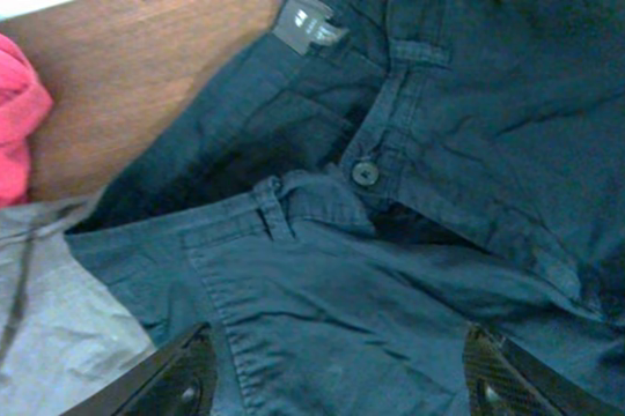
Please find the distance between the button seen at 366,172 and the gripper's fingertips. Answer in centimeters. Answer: 16.8 cm
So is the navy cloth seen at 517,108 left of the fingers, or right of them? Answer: right
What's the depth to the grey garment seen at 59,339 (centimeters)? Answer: 22.5 cm
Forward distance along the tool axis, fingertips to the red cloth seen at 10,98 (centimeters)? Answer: 19.0 cm
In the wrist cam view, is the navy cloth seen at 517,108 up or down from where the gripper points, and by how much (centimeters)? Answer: 2.1 cm up
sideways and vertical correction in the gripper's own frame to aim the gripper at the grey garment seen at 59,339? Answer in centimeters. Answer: 17.0 cm left and 9.7 cm down
